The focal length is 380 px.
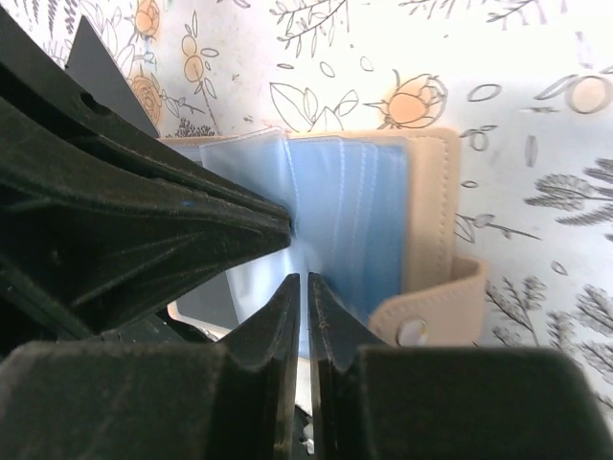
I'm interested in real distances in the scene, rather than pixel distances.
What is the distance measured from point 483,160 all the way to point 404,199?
2.6 cm

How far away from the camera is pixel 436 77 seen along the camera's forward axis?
0.116m

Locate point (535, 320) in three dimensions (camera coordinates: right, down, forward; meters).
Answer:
(0.073, 0.028, 0.118)

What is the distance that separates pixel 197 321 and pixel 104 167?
0.436ft

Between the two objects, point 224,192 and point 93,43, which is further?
point 93,43

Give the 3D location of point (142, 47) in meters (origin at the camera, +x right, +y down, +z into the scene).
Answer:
(-0.083, -0.094, 0.187)

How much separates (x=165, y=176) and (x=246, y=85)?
0.062m

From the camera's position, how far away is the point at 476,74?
0.110 meters

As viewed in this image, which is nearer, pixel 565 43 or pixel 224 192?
pixel 565 43

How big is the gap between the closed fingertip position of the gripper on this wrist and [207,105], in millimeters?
94

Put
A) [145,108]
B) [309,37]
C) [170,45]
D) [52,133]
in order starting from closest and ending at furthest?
[52,133], [309,37], [170,45], [145,108]

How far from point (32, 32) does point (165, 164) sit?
0.212m

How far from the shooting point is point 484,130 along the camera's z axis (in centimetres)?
11.3

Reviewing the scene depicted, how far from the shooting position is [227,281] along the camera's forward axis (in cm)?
19.0

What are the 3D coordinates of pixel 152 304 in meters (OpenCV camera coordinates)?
(-0.057, 0.026, 0.139)

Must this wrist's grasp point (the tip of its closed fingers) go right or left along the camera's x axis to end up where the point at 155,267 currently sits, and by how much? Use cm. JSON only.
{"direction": "left", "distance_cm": 5.4}

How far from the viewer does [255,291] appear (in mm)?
179

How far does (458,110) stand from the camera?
0.115 meters

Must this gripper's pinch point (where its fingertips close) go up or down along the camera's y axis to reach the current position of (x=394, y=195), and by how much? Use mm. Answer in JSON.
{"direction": "up", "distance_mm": 32}

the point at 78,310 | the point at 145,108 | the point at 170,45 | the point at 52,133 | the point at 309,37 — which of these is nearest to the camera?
the point at 52,133

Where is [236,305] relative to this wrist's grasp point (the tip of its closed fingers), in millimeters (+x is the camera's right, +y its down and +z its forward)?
(-34, 16, 42)

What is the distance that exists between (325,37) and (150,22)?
0.099 m

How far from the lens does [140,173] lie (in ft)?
0.375

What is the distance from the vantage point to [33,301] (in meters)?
0.102

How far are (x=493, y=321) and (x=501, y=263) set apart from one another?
21 mm

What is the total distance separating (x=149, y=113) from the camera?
0.645 feet

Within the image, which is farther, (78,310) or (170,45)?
(170,45)
